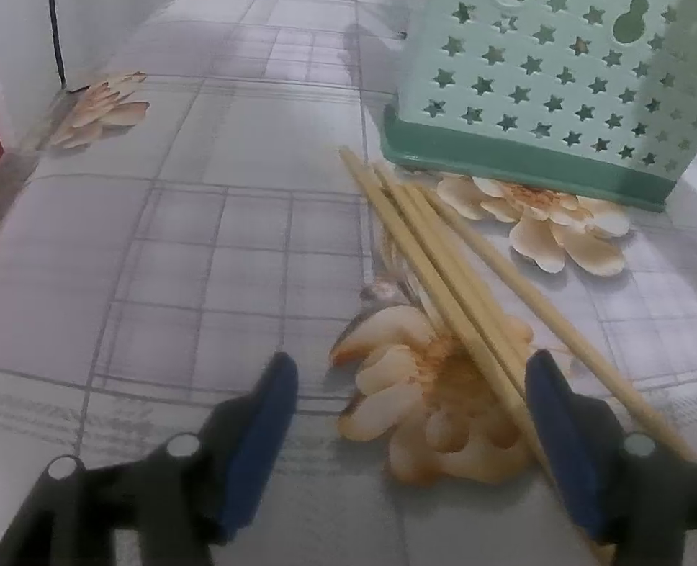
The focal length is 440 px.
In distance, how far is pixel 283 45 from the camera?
0.287 m

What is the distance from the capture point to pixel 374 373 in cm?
14.6

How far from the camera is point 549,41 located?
6.18 inches

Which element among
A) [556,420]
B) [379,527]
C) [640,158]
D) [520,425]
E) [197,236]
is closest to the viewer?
[556,420]

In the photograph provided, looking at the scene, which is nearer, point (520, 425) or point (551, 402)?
point (551, 402)

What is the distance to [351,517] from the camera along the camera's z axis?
0.379 ft

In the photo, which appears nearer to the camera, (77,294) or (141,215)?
(77,294)

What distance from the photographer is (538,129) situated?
0.642 feet

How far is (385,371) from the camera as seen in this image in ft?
0.482

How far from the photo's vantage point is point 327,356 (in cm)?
14.8

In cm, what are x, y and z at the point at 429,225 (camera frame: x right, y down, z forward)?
(3.5, -2.5, 18.9)

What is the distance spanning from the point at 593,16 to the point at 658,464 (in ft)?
0.578

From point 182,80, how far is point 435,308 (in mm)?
208

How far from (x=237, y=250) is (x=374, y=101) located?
0.461 ft

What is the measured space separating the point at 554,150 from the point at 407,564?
200 mm

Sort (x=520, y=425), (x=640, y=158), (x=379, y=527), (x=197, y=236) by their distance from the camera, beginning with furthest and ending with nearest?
1. (x=640, y=158)
2. (x=197, y=236)
3. (x=520, y=425)
4. (x=379, y=527)

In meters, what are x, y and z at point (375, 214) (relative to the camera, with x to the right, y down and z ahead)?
(0.012, -0.030, 0.192)

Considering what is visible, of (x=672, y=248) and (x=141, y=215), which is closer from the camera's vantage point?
(x=141, y=215)

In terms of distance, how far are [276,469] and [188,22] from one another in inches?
13.40

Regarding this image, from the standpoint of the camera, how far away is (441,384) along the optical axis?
146mm

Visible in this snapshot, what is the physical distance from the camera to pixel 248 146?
0.209 meters

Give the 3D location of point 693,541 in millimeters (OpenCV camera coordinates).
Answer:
(123, 103, 107)
